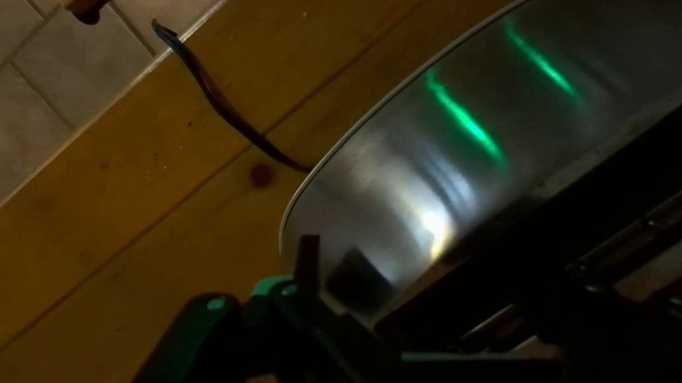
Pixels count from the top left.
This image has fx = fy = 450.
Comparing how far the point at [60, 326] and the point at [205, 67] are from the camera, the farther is the point at [60, 326].
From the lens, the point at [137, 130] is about 30.8 centimeters away.
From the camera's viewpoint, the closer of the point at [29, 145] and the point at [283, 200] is the point at [283, 200].
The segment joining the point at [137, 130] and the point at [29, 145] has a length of 108.0 centimeters.
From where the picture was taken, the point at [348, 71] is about 29.8 centimeters away.
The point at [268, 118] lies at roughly 30.7 centimeters from the camera.
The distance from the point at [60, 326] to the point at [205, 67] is 24.0 centimeters.
